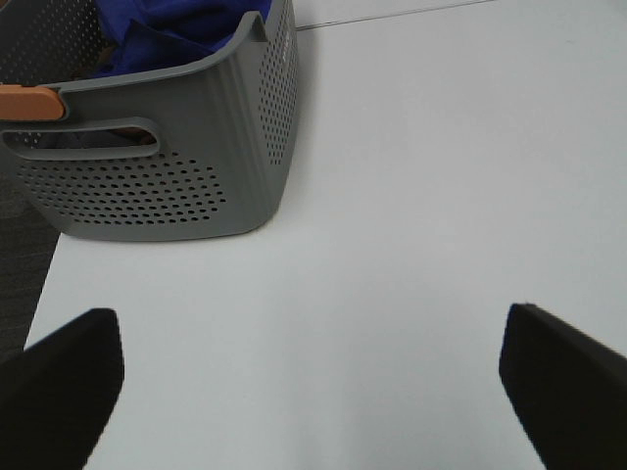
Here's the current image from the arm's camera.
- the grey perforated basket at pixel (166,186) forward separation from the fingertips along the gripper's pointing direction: 27.9cm
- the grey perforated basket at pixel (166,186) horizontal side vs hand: left
